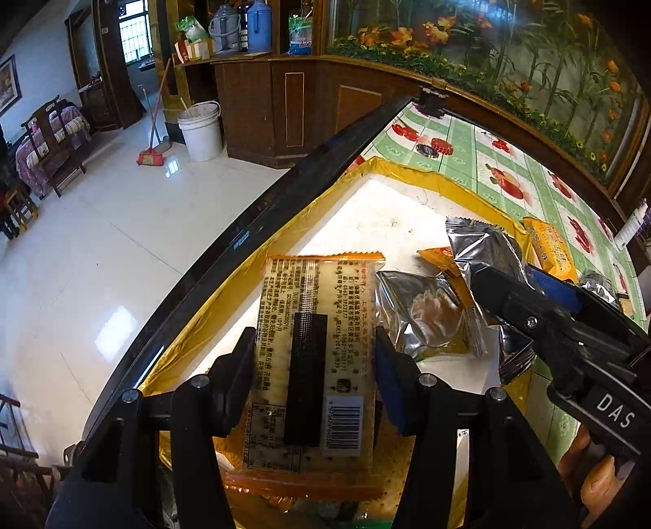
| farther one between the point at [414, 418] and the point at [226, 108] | The point at [226, 108] |
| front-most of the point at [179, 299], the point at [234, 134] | The point at [179, 299] |
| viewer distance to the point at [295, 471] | 7.8 cm |
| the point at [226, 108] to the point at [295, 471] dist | 168.6 cm |
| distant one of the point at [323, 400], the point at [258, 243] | The point at [258, 243] |
